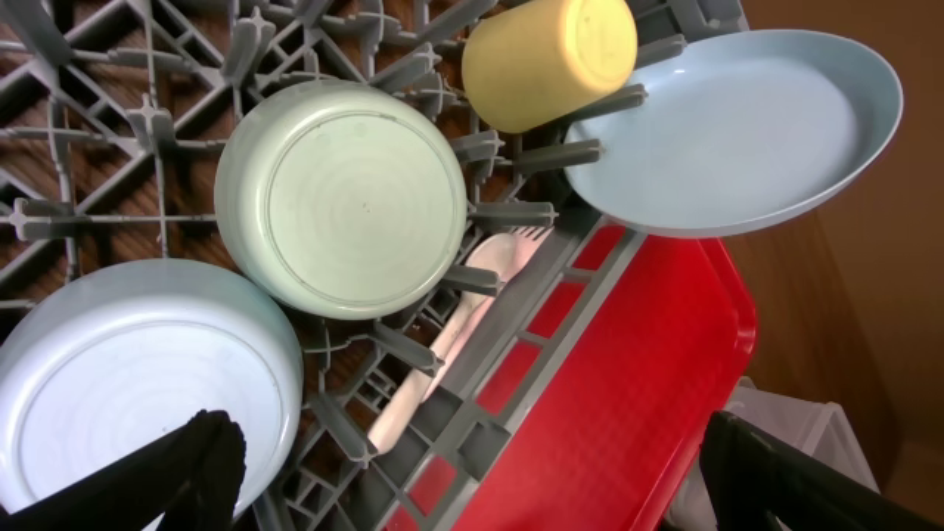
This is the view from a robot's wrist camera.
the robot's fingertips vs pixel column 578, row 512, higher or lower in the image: Higher.
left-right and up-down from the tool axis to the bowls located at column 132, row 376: 119 mm left; 36 mm down.
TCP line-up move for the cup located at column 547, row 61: 40 mm right; 59 mm up.
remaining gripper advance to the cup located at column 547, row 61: 201 mm.
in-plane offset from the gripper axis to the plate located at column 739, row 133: 173 mm right; 15 mm up.
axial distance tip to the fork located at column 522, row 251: 228 mm.
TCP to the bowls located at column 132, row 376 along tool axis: 62 mm.
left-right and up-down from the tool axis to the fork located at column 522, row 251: 34 mm right; 62 mm down.
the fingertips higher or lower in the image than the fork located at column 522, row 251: Lower.
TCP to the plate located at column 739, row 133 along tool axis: 244 mm.
